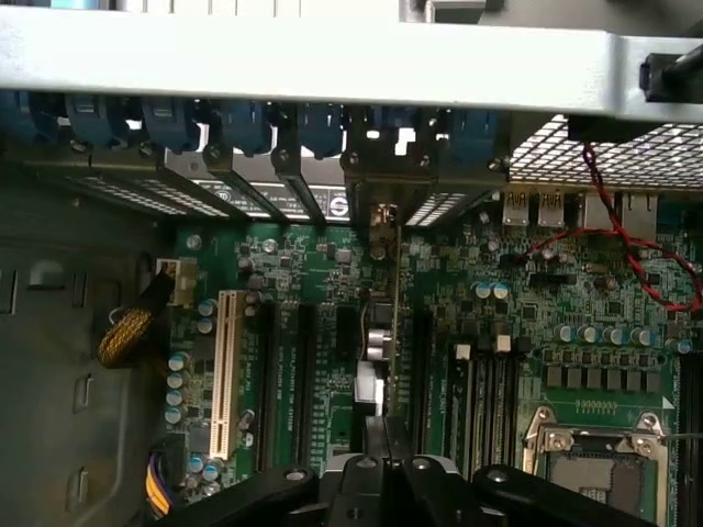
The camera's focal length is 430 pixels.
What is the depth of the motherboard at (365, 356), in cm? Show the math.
Real size ≈ 27.5 cm
Edges: (171, 347), (681, 373)
Size in the image = √((681 − 171)² + (373 − 347)²) = 511 px
Distance from the camera = focal length × real size ÷ size in the image = 430 × 27.5 ÷ 511 = 23.1 cm
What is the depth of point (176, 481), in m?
0.219
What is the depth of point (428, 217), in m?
0.196
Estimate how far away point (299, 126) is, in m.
0.114
